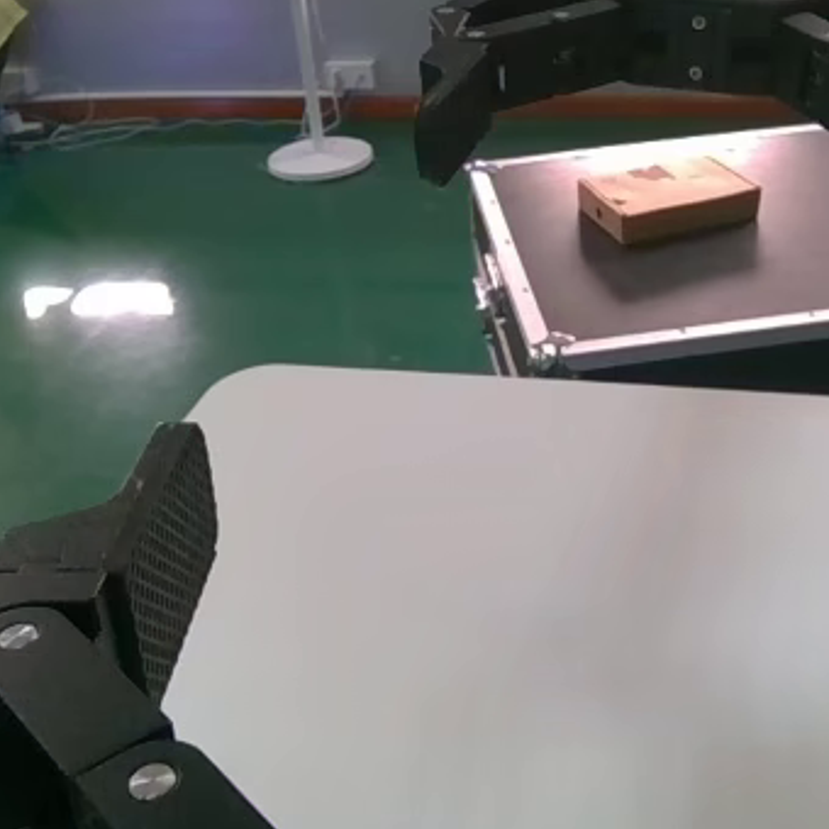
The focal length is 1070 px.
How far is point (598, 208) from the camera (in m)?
1.628
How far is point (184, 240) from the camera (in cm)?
307.9
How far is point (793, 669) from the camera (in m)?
0.598
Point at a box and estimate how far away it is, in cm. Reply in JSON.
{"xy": [661, 201], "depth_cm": 159.5}
